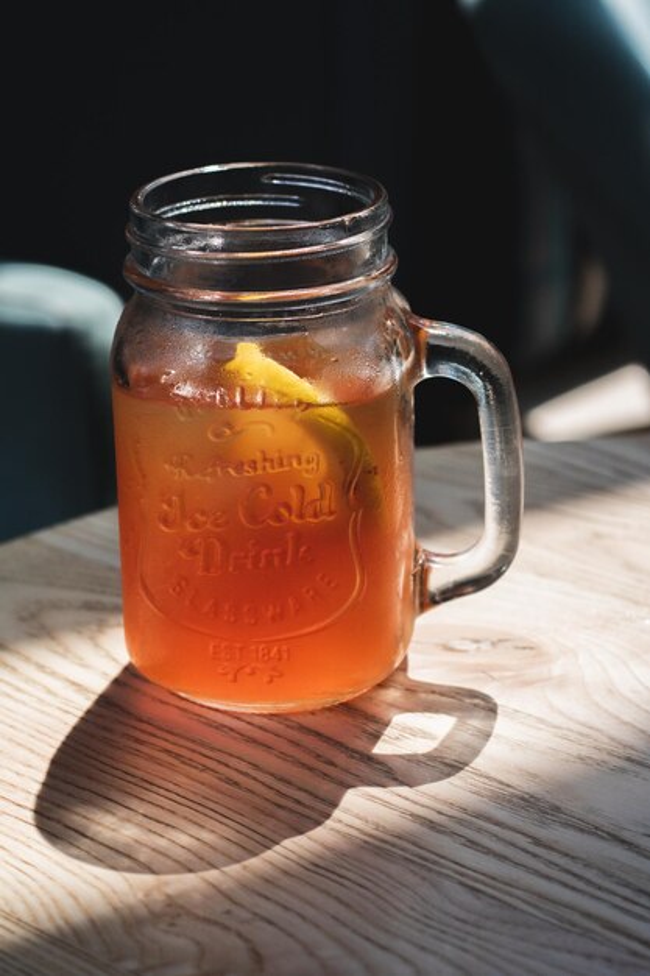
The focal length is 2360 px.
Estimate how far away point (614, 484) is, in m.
0.736
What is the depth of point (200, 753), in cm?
59.6
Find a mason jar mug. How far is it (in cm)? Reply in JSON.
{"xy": [284, 438], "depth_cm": 57.7}
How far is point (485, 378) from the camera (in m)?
0.612
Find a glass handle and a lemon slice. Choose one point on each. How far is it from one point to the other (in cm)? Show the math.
Glass handle: pixel (496, 459), depth: about 62.0 cm
Lemon slice: pixel (314, 418), depth: about 57.6 cm
Gap in the image plane: about 4.9 cm
Depth gap = 62.0 - 57.6 = 4.4 cm
Distance = sqrt(gap in the image plane^2 + depth gap^2) = sqrt(4.9^2 + 4.4^2) = 6.6 cm
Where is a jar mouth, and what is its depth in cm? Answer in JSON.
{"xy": [256, 209], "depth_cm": 63.4}
